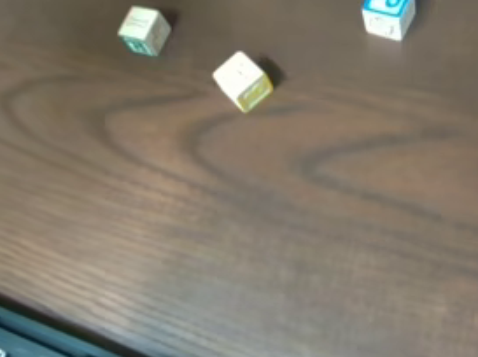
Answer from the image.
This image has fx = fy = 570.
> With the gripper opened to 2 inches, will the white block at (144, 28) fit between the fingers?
Yep
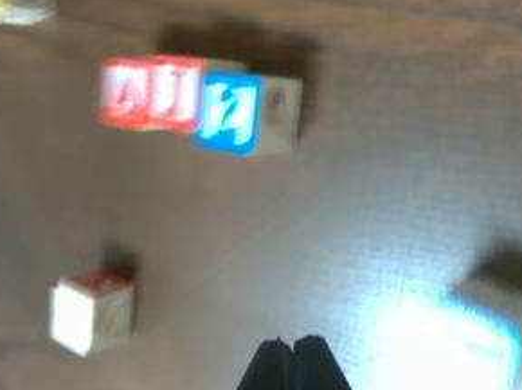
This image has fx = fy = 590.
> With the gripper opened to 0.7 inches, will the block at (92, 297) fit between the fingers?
Nope
